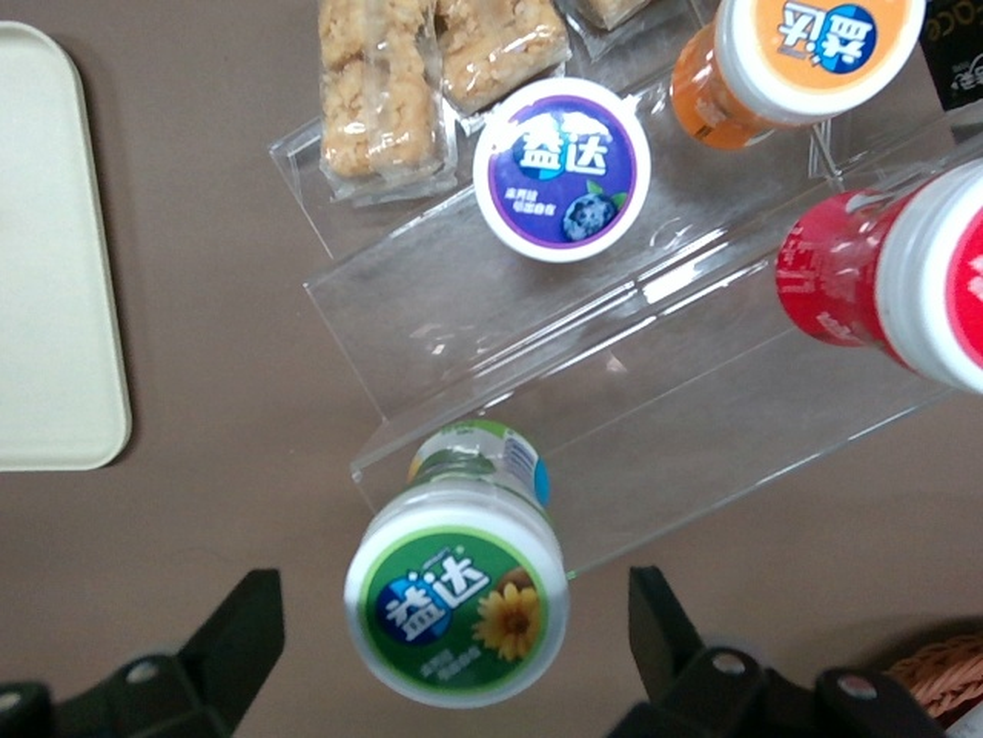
Prompt: If this photo were mirrored left-to-right, would the red-lidded gum at pixel (906, 277) appear on the right or left of the green gum at pixel (456, 592)?
Response: left

Prompt: If the image were wrongly displayed as its mirror image, which way would one look from the red-lidded gum at pixel (906, 277) to find the green gum at pixel (456, 592), right or left?
Response: right

